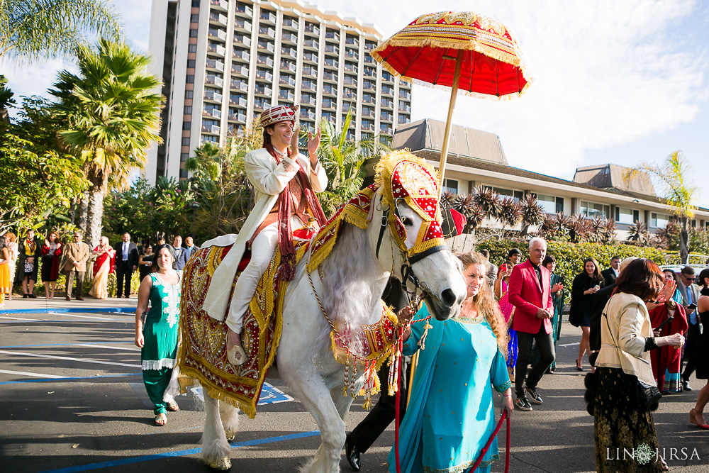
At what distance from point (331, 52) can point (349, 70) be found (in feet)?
12.8

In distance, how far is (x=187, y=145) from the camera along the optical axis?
5831 centimetres

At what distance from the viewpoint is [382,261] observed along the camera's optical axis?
8.40 ft

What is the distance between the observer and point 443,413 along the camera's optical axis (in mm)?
2963

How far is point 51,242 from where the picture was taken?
47.7 feet

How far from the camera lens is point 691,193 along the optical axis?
25.8 metres

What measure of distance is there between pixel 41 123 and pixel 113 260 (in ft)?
16.7

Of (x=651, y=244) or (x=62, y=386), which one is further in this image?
(x=651, y=244)

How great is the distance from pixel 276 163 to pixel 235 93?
6333 centimetres

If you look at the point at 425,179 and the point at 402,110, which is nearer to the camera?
the point at 425,179

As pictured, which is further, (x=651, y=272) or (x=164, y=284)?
(x=164, y=284)

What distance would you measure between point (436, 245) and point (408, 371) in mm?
1770

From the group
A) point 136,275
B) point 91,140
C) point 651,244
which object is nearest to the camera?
point 91,140

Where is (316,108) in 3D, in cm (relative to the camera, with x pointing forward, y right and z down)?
(6881, -568, -1912)

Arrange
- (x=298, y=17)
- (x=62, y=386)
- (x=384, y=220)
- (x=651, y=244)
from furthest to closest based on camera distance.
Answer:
1. (x=298, y=17)
2. (x=651, y=244)
3. (x=62, y=386)
4. (x=384, y=220)

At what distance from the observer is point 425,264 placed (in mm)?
2246

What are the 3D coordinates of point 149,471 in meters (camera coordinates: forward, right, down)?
(3.66, -1.63, 1.87)

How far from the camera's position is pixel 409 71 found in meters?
4.72

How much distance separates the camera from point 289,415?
521 centimetres

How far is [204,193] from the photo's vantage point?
88.1ft

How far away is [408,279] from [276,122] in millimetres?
1685

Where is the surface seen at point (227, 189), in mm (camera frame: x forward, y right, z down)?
(22750, -6304, -2318)

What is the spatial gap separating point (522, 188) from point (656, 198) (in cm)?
1805
